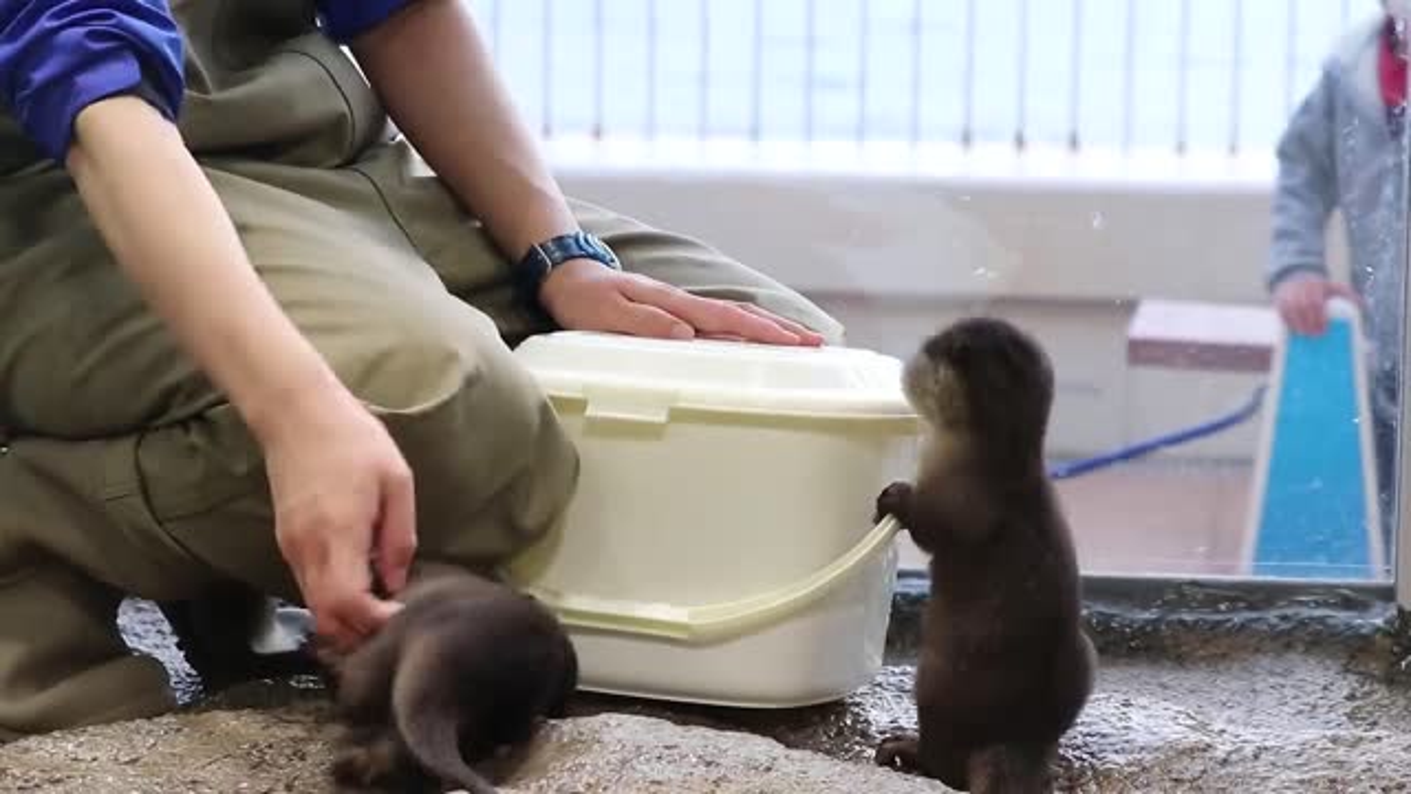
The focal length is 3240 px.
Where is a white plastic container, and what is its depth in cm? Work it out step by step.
Location: (722, 514)
Edge pixels: (660, 342), (792, 704)
Size in the image = √((792 − 660)² + (704 − 342)²) = 385 px
Real size ≈ 25.3 cm
Distance from the camera = focal length × real size ÷ size in the image = 3240 × 25.3 ÷ 385 = 212.9 cm
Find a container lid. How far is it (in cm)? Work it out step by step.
Location: (715, 376)
Edge pixels: (516, 353), (900, 389)
Size in the image = √((900 − 516)² + (389 − 353)²) = 386 px
Real size ≈ 25.4 cm
Distance from the camera = focal length × real size ÷ size in the image = 3240 × 25.4 ÷ 386 = 213.2 cm
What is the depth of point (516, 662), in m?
1.978
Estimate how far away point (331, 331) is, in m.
2.057
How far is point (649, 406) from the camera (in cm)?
211.8
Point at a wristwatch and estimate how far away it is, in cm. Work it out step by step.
Location: (556, 256)
Edge pixels: (514, 279), (602, 243)
Size in the image = √((602 − 514)² + (279 − 243)²) = 95 px
Real size ≈ 6.7 cm
Distance from the camera = focal length × real size ÷ size in the image = 3240 × 6.7 ÷ 95 = 228.5 cm
